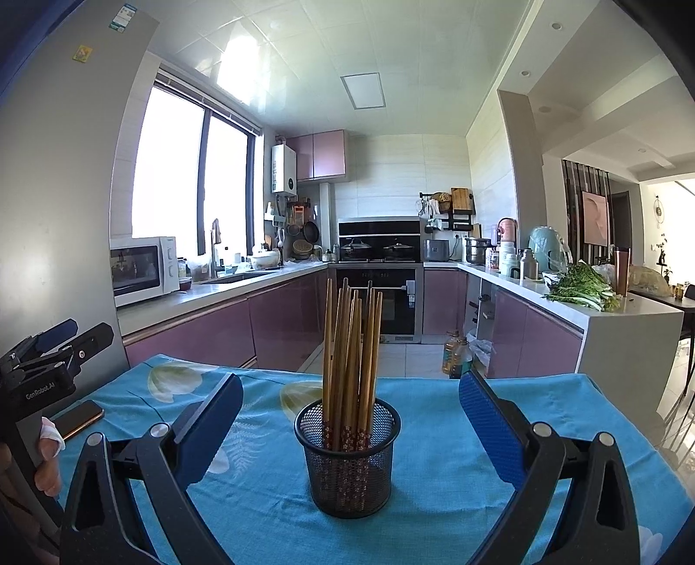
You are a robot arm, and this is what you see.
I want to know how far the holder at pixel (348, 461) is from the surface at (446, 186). 3.09 metres
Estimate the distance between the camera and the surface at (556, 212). 2.46 metres
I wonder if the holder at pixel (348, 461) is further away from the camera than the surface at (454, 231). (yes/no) No
